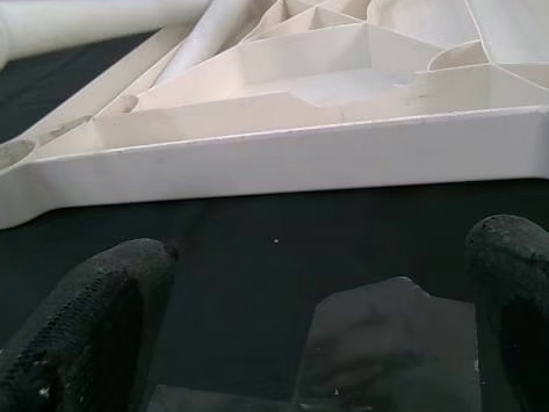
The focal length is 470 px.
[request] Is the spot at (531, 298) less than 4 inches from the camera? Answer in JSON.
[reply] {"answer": true}
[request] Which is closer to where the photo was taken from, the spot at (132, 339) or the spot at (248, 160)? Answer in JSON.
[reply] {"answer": "spot at (132, 339)"}
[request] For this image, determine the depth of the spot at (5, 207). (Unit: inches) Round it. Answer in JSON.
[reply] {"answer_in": 10}
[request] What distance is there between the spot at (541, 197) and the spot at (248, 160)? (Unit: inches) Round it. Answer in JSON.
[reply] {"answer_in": 5}
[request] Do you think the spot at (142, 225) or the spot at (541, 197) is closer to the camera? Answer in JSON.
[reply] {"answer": "spot at (541, 197)"}
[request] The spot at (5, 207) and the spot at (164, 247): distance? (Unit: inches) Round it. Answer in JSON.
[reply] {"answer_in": 8}
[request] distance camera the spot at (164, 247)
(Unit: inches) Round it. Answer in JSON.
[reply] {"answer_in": 4}
